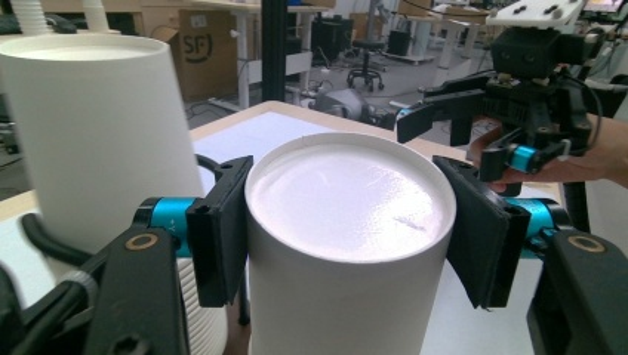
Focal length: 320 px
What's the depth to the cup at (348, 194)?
About 88 mm.
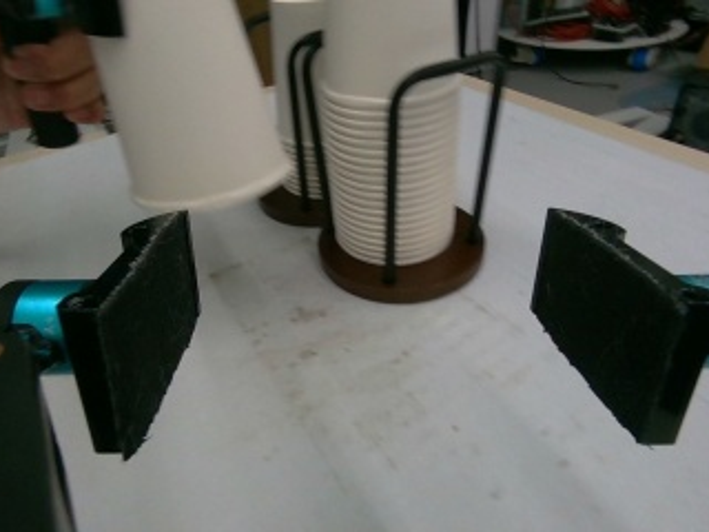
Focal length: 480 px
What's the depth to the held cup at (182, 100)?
About 179 mm.
